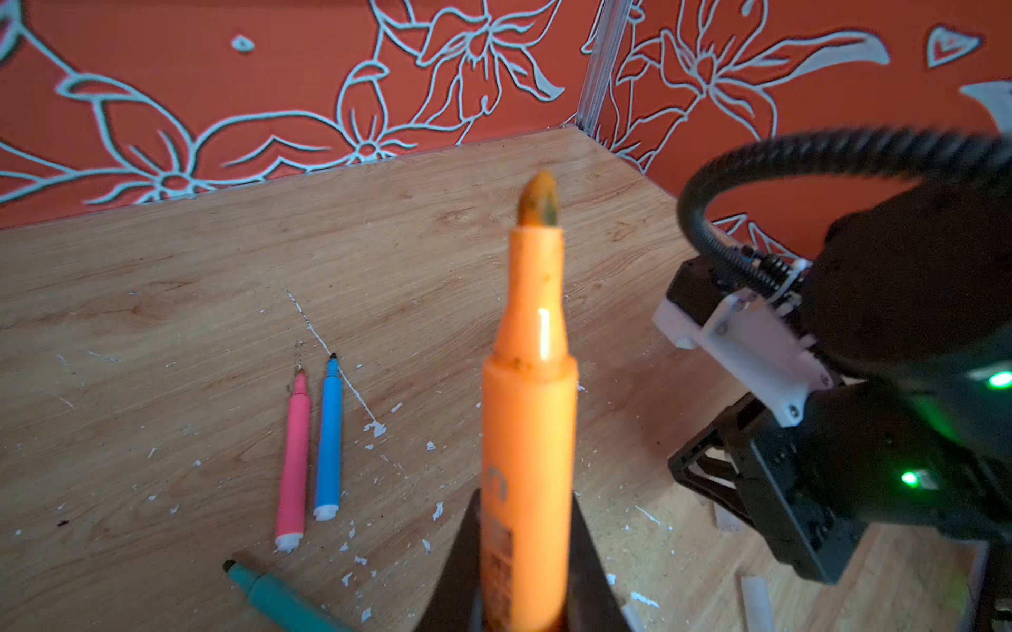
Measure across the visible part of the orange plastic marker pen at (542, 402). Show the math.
Real size ~ 1.4 cm
Edge pixels: (481, 399), (577, 404)
Apparent size = sqrt((577 - 481)**2 + (404 - 399)**2) = 96 px
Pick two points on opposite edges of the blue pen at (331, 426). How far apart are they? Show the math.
Real size ~ 11.8 cm
Edge pixels: (325, 520), (336, 357)
Apparent size = sqrt((336 - 325)**2 + (520 - 357)**2) = 163 px
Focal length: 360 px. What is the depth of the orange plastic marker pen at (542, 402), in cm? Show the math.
Distance from the camera = focal length * real size / apparent size = 360 * 1.4 / 96 = 5.2 cm
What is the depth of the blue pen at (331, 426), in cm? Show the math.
Distance from the camera = focal length * real size / apparent size = 360 * 11.8 / 163 = 26.1 cm
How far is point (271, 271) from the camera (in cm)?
36.7
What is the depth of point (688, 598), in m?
0.24
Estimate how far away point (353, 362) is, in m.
0.32
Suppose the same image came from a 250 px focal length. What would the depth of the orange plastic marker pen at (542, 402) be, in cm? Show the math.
Distance from the camera = focal length * real size / apparent size = 250 * 1.4 / 96 = 3.6 cm
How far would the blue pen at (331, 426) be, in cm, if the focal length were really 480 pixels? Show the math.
Distance from the camera = focal length * real size / apparent size = 480 * 11.8 / 163 = 34.7 cm
